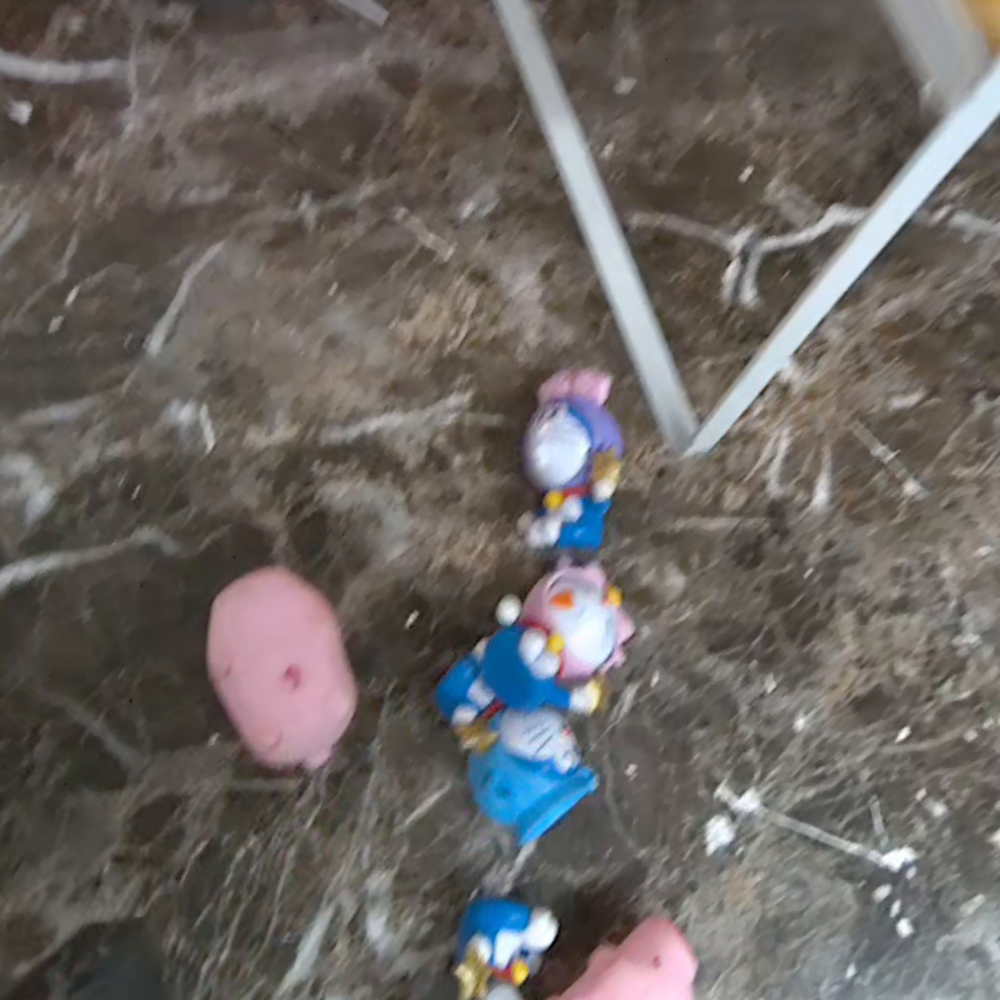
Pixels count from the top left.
**How wide must the gripper open to fit around the blue figurine at pixel (570,444) (mm)?**
Maybe 29 millimetres.

**Measure the blue figurine at pixel (570,444) for me, longest side. [mm]**
around 52 millimetres

**Estimate depth: the blue figurine at pixel (570,444). [mm]**
262 millimetres.

